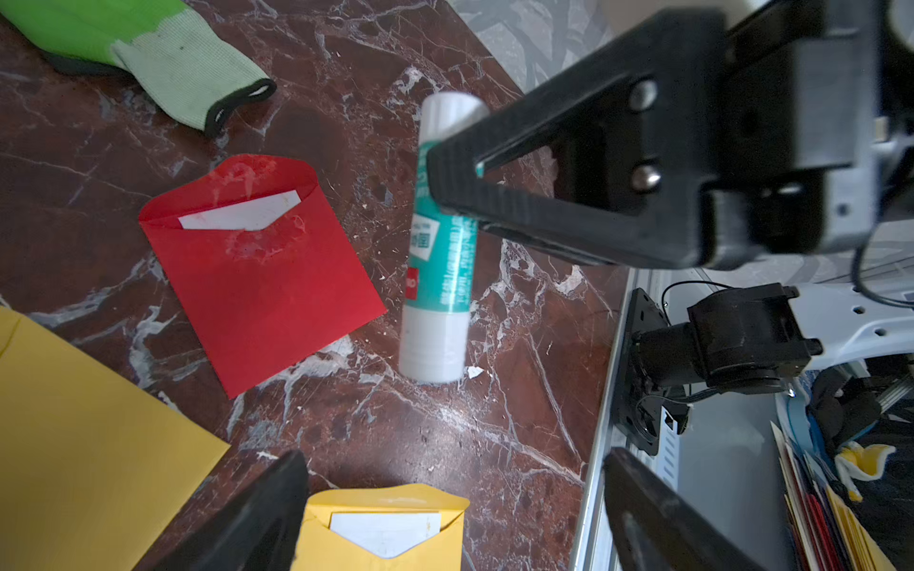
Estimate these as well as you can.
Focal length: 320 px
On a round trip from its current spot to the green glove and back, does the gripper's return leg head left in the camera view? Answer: no
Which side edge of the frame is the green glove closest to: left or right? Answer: left
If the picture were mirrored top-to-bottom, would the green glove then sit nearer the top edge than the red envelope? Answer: no
